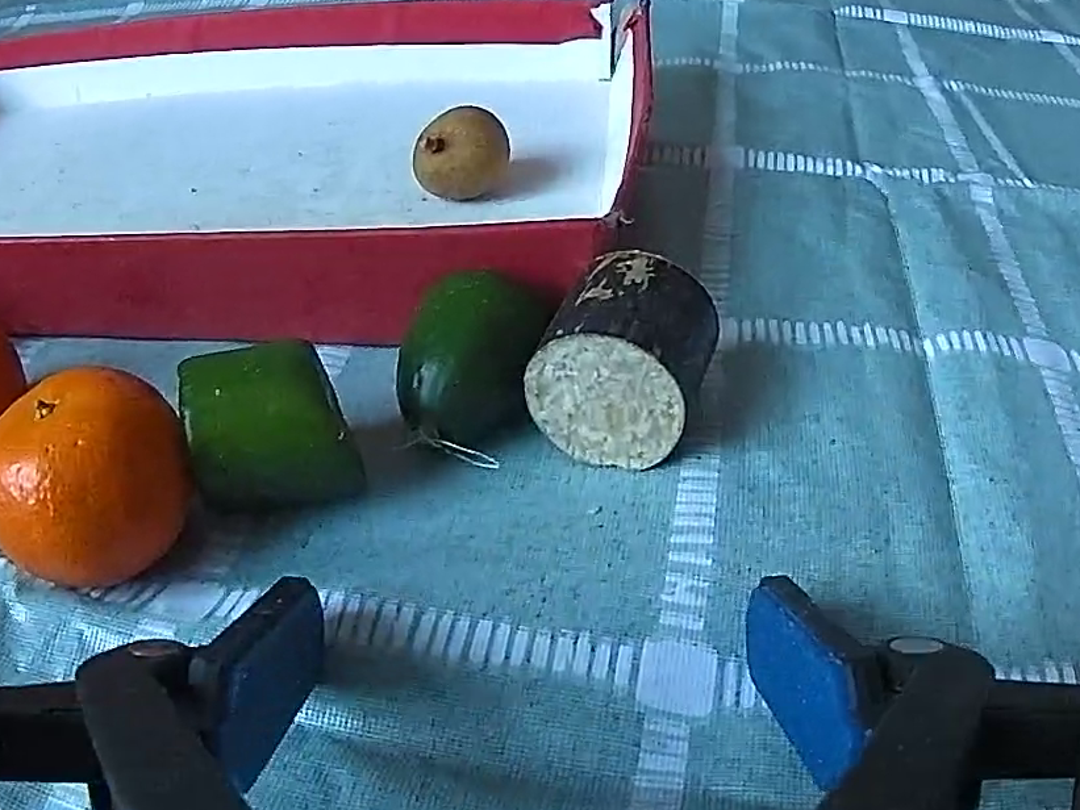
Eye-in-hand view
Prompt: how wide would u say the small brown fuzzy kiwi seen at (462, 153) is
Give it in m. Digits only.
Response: 0.029

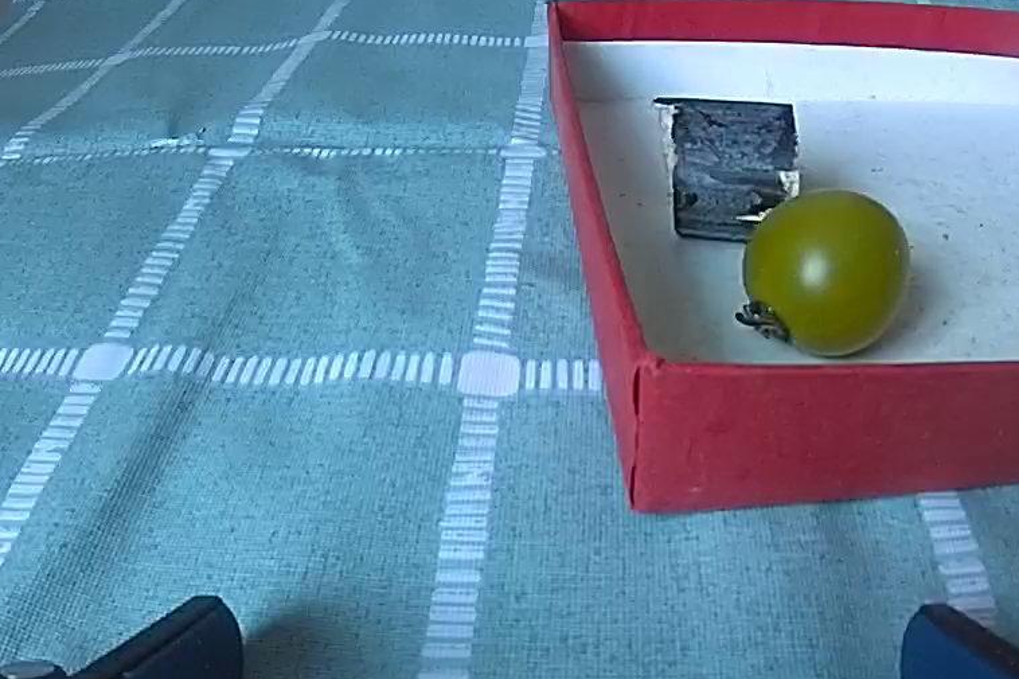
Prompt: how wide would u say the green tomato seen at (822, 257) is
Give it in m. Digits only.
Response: 0.034

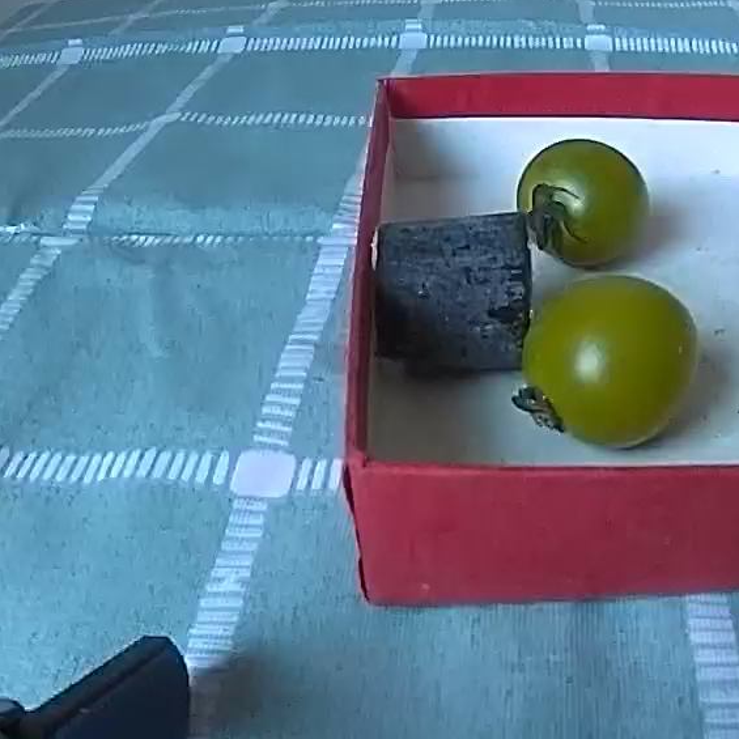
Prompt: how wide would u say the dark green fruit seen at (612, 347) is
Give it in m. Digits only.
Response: 0.034

